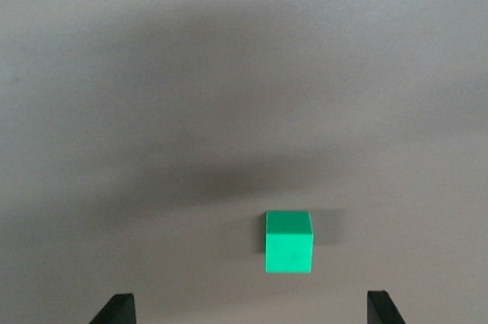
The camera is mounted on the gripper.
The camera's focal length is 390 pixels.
Question: What forward advance puts the fingertips level with the green cube at (289, 243) (inches)? Roughly is fine. Spell it out.
Answer: five inches

Question: pointing line of jaws within 2 inches of the green cube at (289, 243)
Answer: yes

